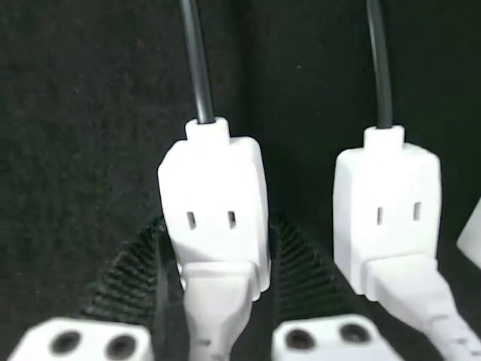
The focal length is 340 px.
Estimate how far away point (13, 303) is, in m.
0.150
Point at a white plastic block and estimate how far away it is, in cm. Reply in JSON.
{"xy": [213, 187], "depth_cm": 10.0}
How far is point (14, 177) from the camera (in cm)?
12.8
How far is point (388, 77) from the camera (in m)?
0.107
